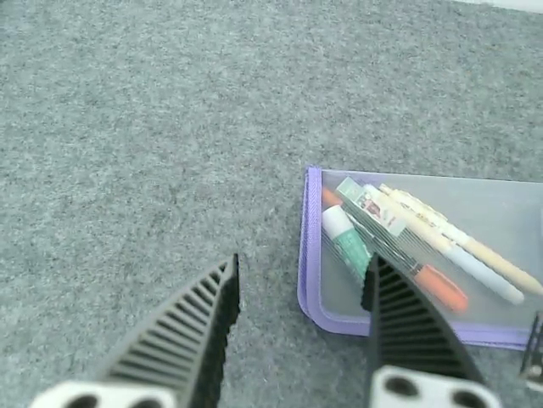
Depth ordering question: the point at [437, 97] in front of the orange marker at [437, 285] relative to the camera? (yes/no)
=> no
